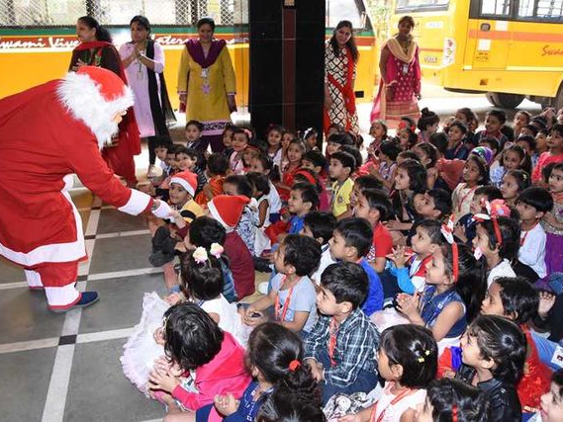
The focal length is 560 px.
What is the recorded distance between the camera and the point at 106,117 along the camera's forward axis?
316cm

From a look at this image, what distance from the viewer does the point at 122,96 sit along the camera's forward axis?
326 centimetres

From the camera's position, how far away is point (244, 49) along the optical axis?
6375 mm

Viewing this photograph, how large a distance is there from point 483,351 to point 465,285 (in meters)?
0.70

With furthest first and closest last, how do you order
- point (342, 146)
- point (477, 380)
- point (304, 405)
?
point (342, 146) > point (477, 380) > point (304, 405)

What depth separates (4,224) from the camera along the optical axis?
10.5 feet

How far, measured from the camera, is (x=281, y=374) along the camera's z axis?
6.48 feet

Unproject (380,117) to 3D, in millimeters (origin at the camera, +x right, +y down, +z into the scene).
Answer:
(1237, -1175, 7034)

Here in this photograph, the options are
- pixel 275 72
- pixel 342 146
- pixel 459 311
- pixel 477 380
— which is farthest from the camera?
pixel 275 72

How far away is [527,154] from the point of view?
4697mm

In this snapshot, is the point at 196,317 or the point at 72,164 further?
the point at 72,164

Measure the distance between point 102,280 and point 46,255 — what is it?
28.4 inches

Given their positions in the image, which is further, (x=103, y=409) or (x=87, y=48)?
(x=87, y=48)

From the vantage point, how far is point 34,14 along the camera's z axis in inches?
266

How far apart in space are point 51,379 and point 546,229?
3.17m

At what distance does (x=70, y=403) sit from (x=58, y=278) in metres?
0.93

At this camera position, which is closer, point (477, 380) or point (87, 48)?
point (477, 380)

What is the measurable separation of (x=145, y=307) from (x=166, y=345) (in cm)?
90

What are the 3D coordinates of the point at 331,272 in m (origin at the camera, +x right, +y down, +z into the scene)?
(0.22, 0.27, 2.45)

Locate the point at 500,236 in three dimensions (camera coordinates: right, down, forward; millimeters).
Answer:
(1181, 139, 3040)

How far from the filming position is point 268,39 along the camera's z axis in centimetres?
620

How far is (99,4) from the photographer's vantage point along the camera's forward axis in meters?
6.93

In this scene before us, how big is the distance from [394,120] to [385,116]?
12 cm
